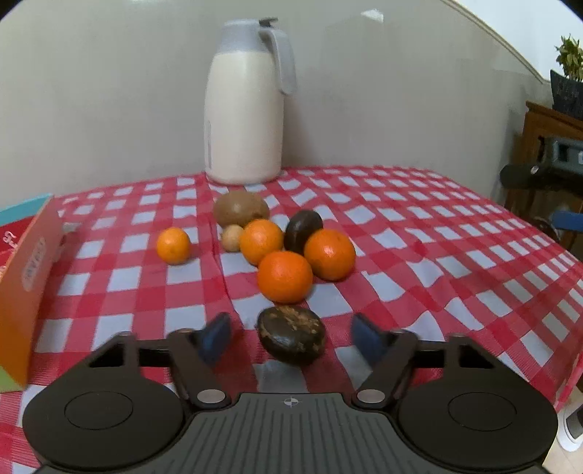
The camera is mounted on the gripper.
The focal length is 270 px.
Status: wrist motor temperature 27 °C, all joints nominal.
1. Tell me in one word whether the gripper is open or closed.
Open
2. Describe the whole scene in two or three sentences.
A table with a red and white patterned cloth holds a loose group of round orange, brown and dark fruit-like items, with a tall white jug behind them. Black gripper fingers reach in from the bottom on either side of the nearest dark item. Part of a box shows at the left edge, and there is a pale beige surface in the background.
3. what depth is the surface at (132, 183) at
(in centimetres) Round it.
around 40 cm
4. In this picture, how far from the camera is the surface at (278, 373)? (in centimetres) Round it.
around 14 cm
5. The dark fruit located at (292, 339) is how far from the camera? (in centimetres) Round it.
around 12 cm
6. How far from the camera would you say the surface at (190, 117) is? (in centimetres) Round it.
around 43 cm
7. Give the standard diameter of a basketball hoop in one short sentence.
A standard basketball hoop is 18 inches (about 46 cm) in diameter.
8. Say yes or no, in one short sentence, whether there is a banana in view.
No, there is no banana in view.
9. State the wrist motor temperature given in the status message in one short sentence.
The wrist motor temperature is 27 °C.
